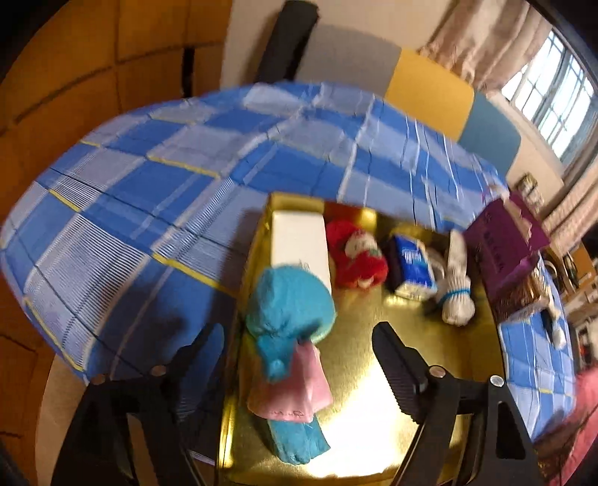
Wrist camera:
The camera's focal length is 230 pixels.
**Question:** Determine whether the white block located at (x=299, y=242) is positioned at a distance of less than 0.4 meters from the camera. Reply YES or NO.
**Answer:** YES

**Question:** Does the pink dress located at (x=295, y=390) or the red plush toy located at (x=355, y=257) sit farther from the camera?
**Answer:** red plush toy

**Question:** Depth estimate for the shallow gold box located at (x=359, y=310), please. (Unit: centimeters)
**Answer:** 22.7

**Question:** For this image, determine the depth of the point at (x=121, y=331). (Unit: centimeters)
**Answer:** 16.1

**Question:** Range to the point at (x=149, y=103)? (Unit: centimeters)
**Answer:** 60.2

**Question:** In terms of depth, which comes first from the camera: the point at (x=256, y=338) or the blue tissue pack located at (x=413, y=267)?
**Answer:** point at (x=256, y=338)

